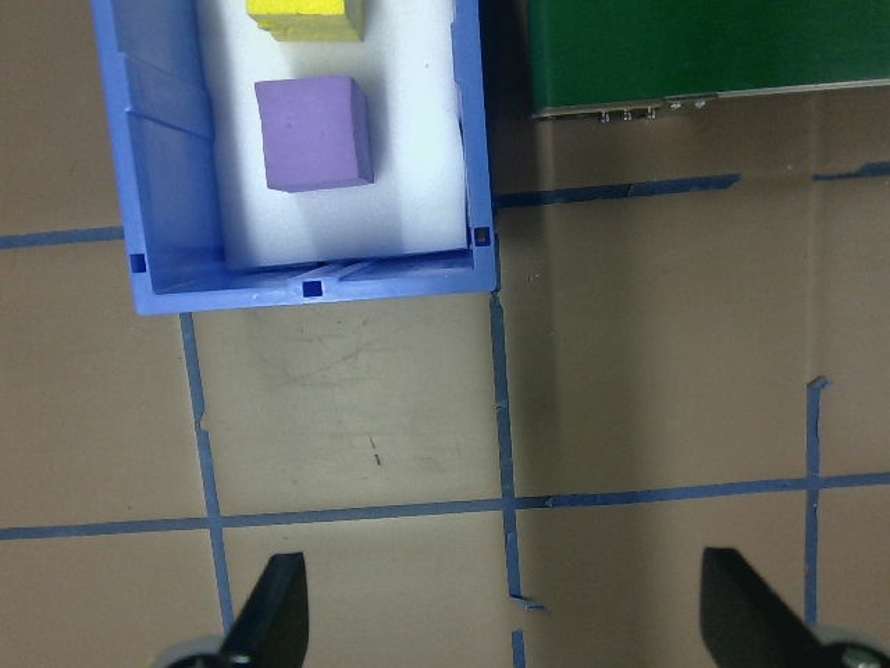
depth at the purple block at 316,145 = 39.4 cm.
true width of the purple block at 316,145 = 6.6 cm.
